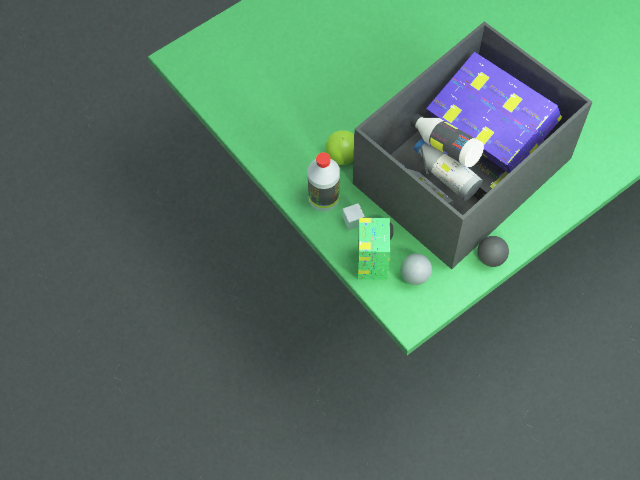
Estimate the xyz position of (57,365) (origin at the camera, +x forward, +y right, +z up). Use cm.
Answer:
(280.6, -71.2, -34.0)

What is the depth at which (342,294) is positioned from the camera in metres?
2.895

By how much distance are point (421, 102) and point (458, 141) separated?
0.697 feet

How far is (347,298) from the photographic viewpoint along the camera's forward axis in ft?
9.477

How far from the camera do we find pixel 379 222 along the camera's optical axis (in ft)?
6.964

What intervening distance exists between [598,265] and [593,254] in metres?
0.036

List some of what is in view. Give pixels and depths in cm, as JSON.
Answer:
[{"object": "bottle", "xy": [323, 183], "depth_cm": 218.4}]

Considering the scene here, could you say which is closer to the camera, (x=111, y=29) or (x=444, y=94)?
(x=444, y=94)

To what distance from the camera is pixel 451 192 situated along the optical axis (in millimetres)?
2302

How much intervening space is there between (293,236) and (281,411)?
52.5 centimetres

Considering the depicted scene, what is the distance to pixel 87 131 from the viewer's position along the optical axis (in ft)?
10.368

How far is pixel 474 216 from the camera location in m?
2.066

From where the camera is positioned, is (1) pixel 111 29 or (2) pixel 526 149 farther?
(1) pixel 111 29

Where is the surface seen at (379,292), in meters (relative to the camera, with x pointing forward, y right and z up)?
(2.193, 0.126, -0.111)

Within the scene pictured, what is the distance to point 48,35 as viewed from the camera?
3335 mm

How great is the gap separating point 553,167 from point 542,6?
49.9cm

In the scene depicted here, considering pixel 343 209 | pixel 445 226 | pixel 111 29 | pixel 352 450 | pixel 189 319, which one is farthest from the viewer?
pixel 111 29

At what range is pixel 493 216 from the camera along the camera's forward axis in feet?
7.140
